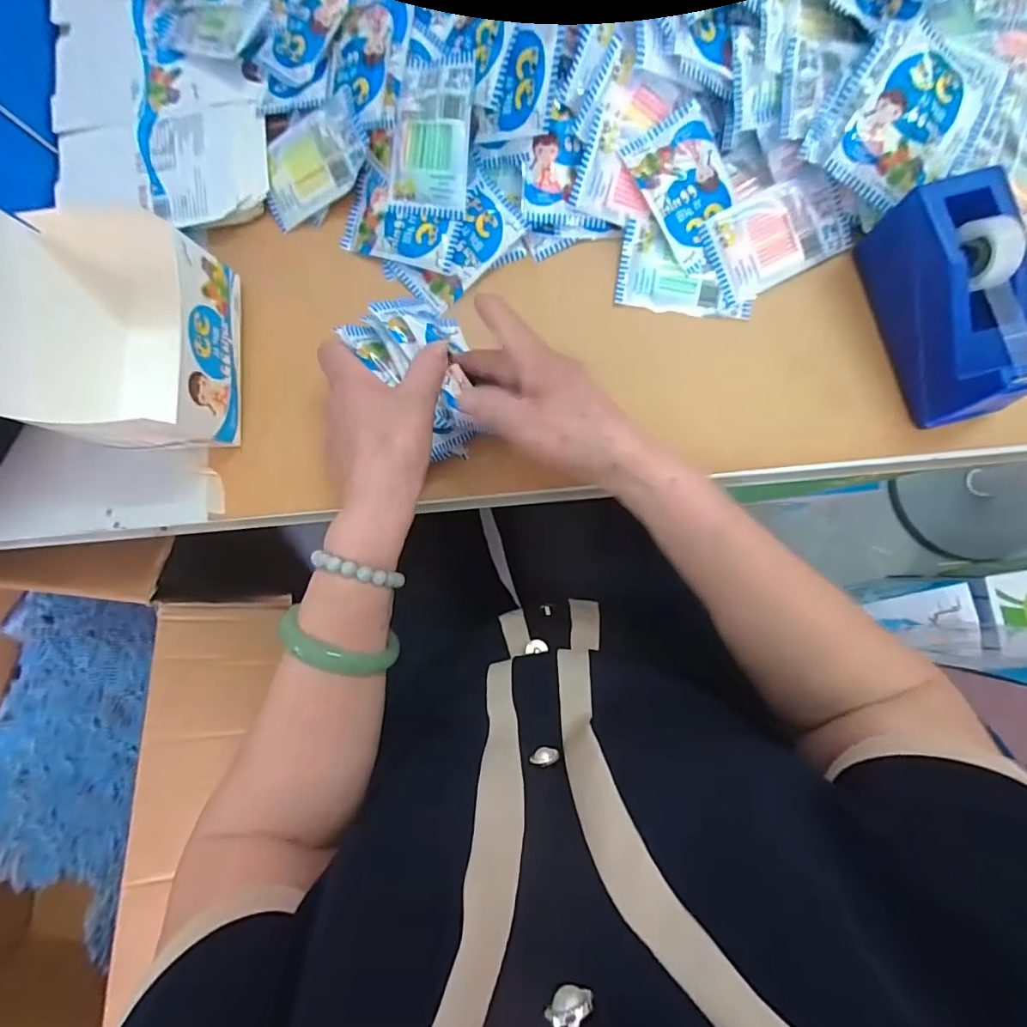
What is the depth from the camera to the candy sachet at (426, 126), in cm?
37.5
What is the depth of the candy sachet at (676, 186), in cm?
37.6
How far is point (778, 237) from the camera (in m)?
0.37
